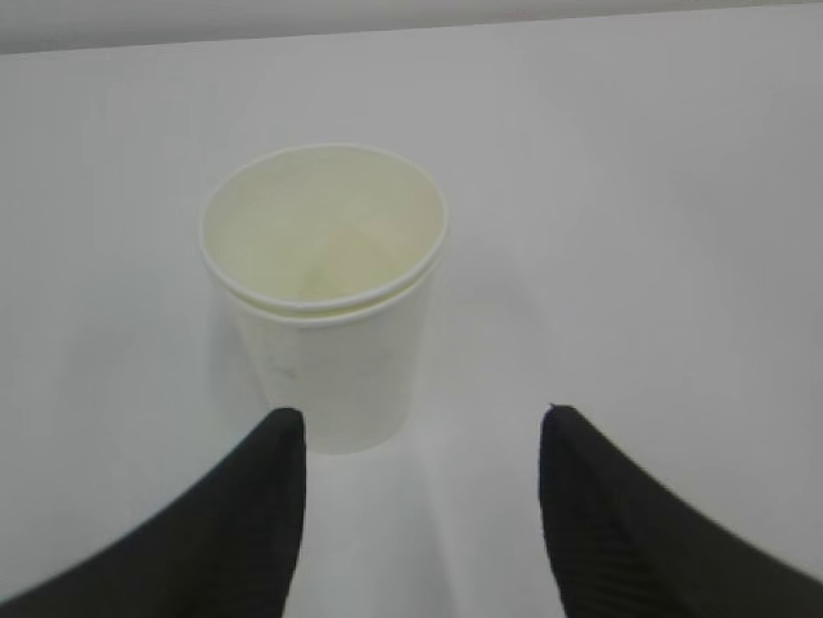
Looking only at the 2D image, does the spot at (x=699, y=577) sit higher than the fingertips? No.
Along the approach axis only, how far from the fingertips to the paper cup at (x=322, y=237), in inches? 4 inches.
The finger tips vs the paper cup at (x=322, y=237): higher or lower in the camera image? Lower.
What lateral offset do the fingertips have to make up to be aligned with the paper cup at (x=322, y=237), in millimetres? 34 millimetres left.
